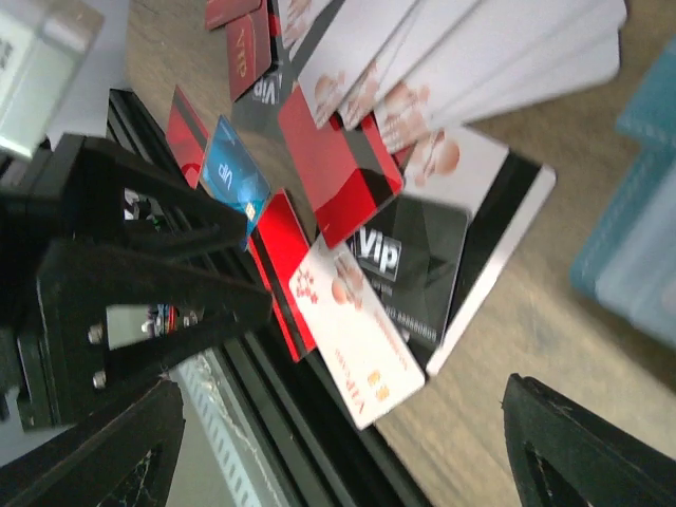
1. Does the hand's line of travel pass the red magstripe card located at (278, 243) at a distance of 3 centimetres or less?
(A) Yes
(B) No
(B) No
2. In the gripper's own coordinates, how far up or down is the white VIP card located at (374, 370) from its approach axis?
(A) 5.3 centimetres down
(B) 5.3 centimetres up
(A) 5.3 centimetres down
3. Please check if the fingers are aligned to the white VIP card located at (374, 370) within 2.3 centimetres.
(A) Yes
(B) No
(B) No
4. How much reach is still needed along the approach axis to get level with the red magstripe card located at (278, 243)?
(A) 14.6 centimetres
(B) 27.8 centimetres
(A) 14.6 centimetres
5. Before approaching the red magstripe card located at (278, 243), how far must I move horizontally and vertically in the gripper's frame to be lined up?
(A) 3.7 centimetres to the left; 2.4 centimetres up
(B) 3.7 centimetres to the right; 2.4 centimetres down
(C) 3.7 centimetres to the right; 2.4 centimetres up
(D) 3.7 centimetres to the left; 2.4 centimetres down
(D) 3.7 centimetres to the left; 2.4 centimetres down
